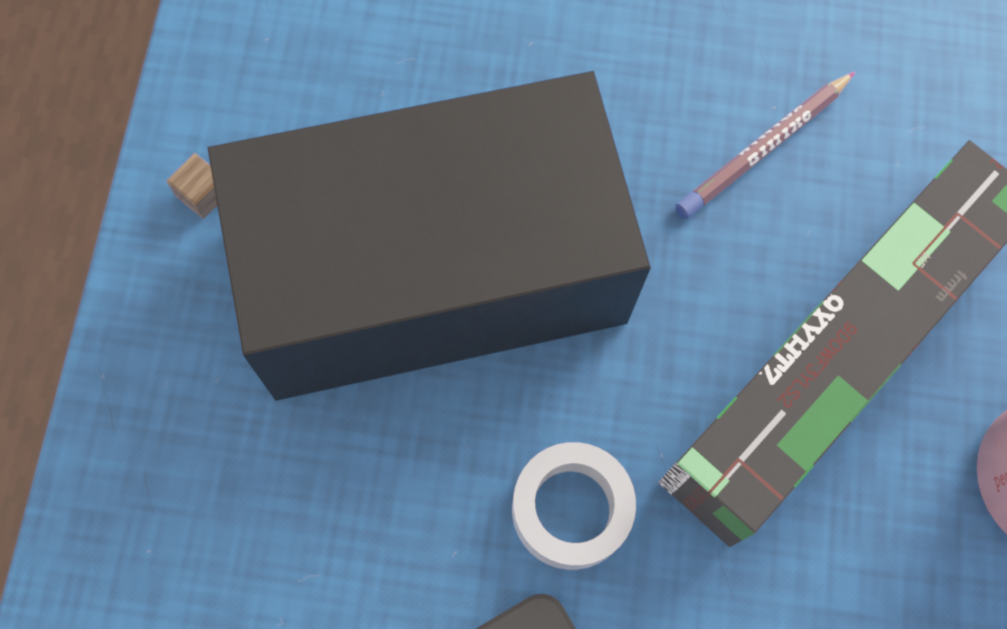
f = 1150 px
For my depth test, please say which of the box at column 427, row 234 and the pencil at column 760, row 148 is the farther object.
the pencil

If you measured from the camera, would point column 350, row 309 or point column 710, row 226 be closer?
point column 350, row 309

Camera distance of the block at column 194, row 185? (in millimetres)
about 499 mm

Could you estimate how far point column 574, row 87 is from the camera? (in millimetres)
about 456 mm

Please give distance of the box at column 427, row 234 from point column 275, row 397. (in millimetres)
about 105 mm

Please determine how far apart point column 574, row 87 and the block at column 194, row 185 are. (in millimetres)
about 171 mm

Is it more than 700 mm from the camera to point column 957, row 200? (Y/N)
N

